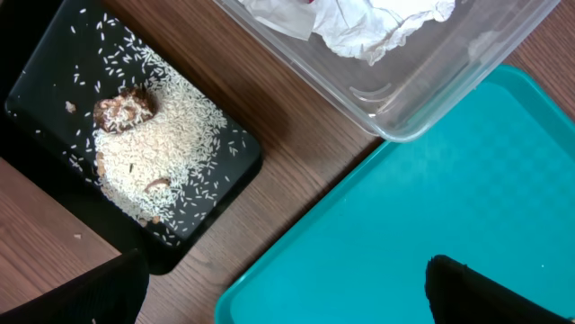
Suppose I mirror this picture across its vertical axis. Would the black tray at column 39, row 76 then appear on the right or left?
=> right
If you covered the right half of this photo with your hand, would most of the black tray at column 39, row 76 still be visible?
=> yes
